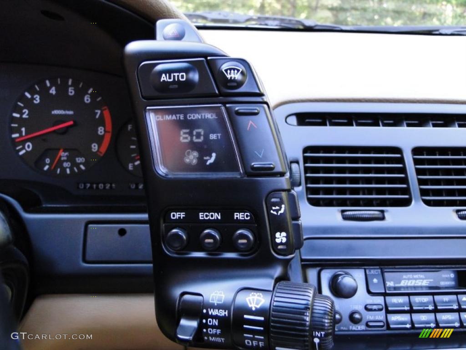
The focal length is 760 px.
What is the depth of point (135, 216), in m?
0.77
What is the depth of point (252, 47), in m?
0.83
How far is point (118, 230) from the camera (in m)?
0.77
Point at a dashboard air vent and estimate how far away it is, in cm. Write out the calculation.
Pixel: (355, 177)
Opposite edges: (304, 172), (407, 181)
Size in the image = √((407 - 304)² + (181 - 172)²) = 103 px
True size ≈ 10.3 cm
Distance = focal length × true size / size in the image = 760 × 10.3 / 103 = 76.0 cm
